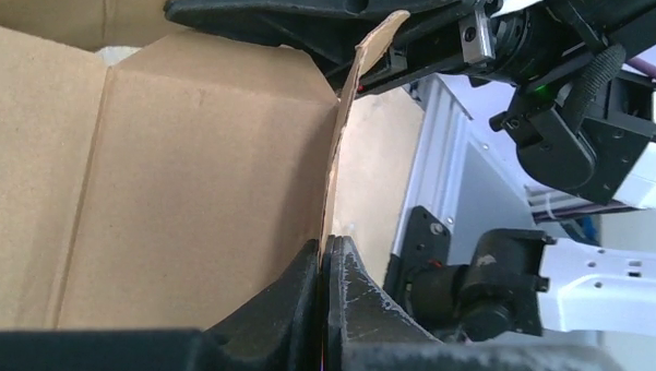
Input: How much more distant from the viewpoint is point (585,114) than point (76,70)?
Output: Roughly 7.2 centimetres.
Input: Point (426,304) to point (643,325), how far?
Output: Roughly 18.0 centimetres.
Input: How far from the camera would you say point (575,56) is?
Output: Roughly 23.7 centimetres.
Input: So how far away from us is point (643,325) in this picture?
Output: Roughly 34.0 centimetres.
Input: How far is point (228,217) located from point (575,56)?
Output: Roughly 19.7 centimetres.
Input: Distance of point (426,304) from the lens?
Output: Roughly 45.0 centimetres.
